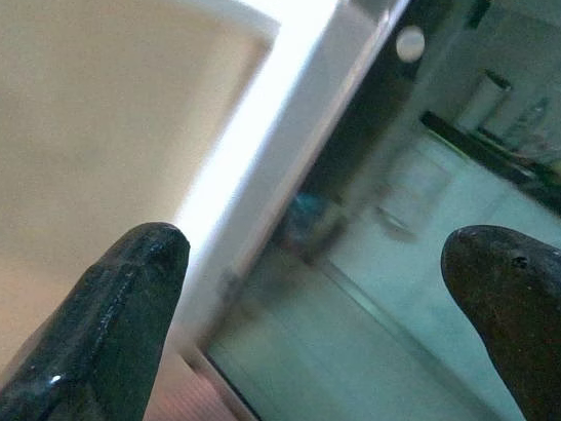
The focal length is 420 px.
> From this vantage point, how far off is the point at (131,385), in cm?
7.0 cm
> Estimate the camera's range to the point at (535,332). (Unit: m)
0.074 m
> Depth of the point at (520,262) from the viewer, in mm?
75 mm
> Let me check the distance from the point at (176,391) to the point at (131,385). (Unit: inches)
38.7 in
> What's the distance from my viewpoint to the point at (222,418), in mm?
956 mm
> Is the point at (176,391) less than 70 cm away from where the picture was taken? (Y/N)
N
